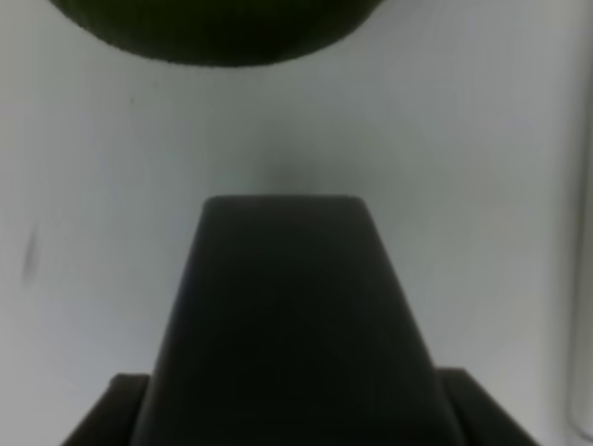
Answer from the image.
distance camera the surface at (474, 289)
20.2 cm
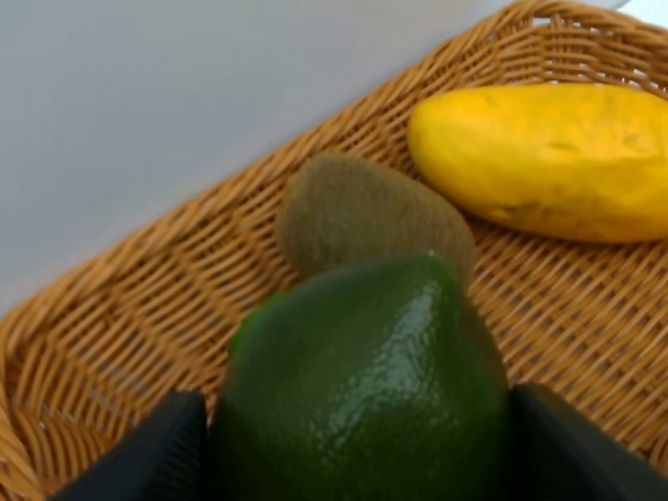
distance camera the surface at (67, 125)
19.2 cm
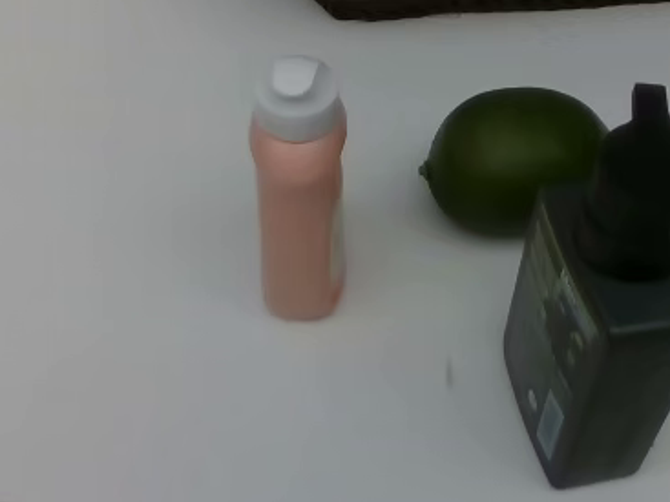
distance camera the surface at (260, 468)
39.9 cm
